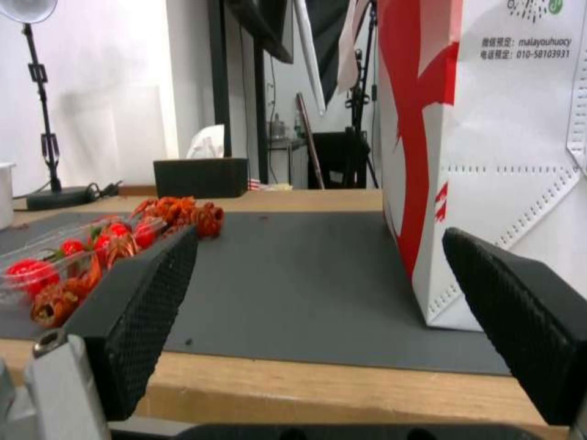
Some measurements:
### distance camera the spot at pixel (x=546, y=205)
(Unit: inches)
8.4 inches.

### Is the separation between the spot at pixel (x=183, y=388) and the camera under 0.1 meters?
No.

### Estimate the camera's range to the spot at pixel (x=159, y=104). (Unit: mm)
827 millimeters.

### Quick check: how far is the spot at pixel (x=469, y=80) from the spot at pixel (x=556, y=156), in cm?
7.5 centimeters.

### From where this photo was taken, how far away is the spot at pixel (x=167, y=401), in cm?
20.7 centimeters.

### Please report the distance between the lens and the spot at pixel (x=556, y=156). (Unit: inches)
8.2 inches.

